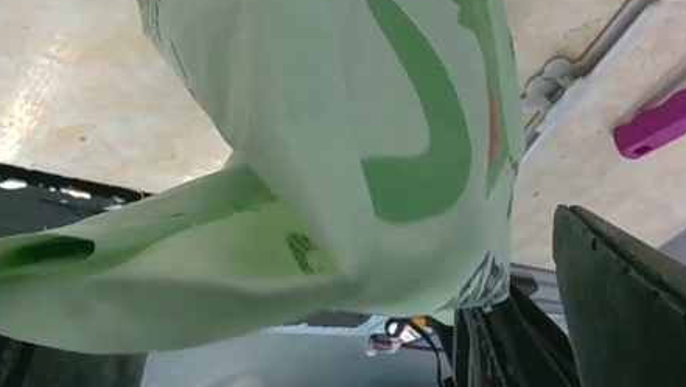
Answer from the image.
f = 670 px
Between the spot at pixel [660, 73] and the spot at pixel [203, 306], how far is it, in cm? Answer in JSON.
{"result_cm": 42.9}
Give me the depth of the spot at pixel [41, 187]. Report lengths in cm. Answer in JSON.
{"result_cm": 34.7}
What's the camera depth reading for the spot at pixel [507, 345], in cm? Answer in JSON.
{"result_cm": 25.0}
